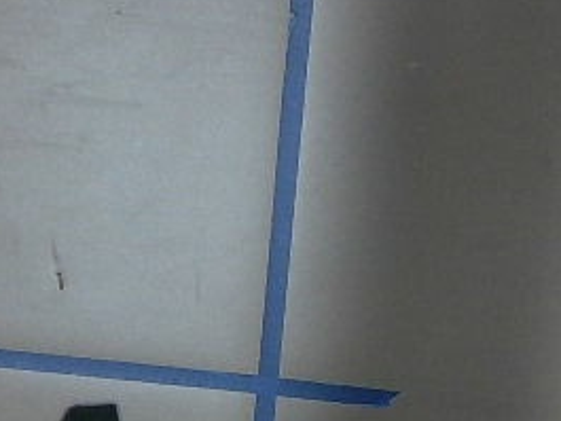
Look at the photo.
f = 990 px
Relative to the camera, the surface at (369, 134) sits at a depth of 43.4 cm.
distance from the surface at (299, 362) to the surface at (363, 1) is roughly 17.4 cm
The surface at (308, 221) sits 45.0 cm from the camera.
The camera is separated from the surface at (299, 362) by 47.5 cm.
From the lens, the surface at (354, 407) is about 48.0 cm away.
